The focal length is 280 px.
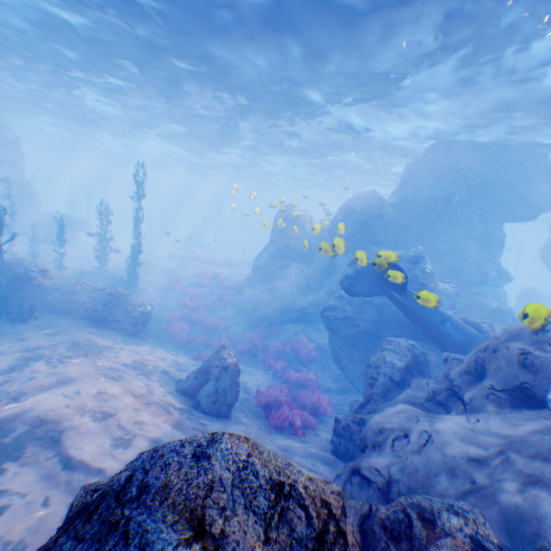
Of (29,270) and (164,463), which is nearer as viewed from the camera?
(164,463)

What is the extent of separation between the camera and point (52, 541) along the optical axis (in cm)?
126

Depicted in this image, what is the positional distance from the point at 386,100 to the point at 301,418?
53.7 ft

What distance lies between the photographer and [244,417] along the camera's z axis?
8.77m

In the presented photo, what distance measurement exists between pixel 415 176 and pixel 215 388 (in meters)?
19.0

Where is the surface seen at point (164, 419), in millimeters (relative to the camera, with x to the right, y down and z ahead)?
(-2408, 3139, 5996)

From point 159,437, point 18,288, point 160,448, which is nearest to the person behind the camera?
point 160,448

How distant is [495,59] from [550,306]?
26309mm

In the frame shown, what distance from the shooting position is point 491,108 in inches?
560

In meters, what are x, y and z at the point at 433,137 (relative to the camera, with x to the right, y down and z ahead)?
(10.82, -9.47, 18.88)

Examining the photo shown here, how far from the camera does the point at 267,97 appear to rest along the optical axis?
17.0 meters

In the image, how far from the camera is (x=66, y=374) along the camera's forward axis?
6.57 metres

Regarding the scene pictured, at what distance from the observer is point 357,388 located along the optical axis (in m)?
12.3

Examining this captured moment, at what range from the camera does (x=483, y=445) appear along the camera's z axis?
4.49 meters

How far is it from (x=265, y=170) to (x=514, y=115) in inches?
1106

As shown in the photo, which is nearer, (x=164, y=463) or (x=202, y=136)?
(x=164, y=463)

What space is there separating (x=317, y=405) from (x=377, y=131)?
1840cm

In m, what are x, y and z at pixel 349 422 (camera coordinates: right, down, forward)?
(2.01, 3.96, 7.43)

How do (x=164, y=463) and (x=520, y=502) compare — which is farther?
(x=520, y=502)

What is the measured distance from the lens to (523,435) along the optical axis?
430 cm

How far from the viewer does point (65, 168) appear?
79625mm

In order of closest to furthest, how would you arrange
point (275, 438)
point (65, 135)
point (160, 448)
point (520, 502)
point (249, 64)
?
point (160, 448) < point (520, 502) < point (275, 438) < point (249, 64) < point (65, 135)

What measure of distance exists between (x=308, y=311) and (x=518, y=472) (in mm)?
14233
